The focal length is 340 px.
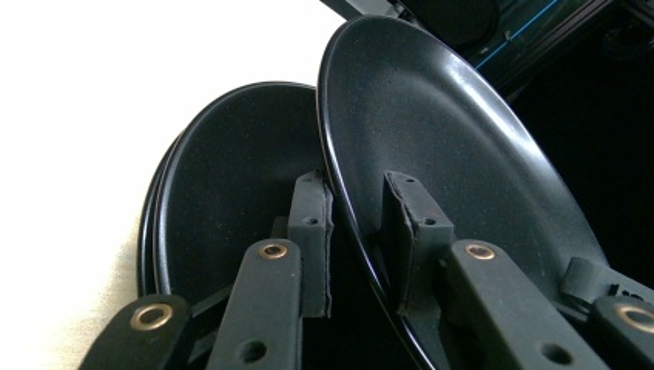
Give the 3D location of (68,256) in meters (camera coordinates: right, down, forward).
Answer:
(-0.090, 0.025, 0.115)

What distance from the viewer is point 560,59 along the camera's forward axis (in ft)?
4.533

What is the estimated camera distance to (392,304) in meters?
0.084

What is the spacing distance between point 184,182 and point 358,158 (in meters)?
0.070

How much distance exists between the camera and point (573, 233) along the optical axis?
0.210 metres

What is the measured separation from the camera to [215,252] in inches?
4.81

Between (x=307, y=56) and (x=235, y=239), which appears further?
(x=307, y=56)

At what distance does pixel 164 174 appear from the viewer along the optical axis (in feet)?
0.385

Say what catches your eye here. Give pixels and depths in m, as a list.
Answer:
- plate (448, 139): 0.212 m

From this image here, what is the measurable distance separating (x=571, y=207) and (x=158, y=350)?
251 mm

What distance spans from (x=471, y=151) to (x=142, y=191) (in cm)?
19.1

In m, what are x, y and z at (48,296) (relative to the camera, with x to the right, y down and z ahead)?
(-0.089, 0.036, 0.106)

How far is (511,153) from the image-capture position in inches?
9.06

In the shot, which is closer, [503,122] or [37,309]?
[37,309]

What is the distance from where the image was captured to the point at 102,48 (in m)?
0.171

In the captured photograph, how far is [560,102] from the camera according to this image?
1347 mm

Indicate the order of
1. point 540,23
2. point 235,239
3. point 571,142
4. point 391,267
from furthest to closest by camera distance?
point 540,23 → point 571,142 → point 235,239 → point 391,267

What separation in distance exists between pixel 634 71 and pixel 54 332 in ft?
5.236
